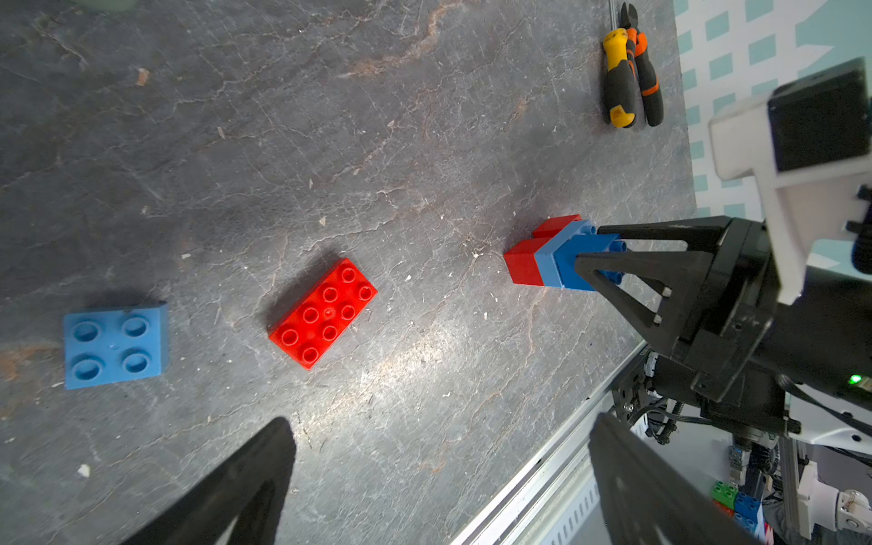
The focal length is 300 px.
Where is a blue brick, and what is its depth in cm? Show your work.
Pixel: (116, 343)
Endpoints: (113, 309), (119, 381)
Size in pixels = sqrt((119 - 113)^2 + (381 - 309)^2) = 72 px
Real size ≈ 3.2 cm
Depth = focal length * real size / size in pixels = 300 * 3.2 / 72 = 13.3 cm
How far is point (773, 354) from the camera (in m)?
0.165
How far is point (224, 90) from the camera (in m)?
0.180
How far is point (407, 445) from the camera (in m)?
0.247
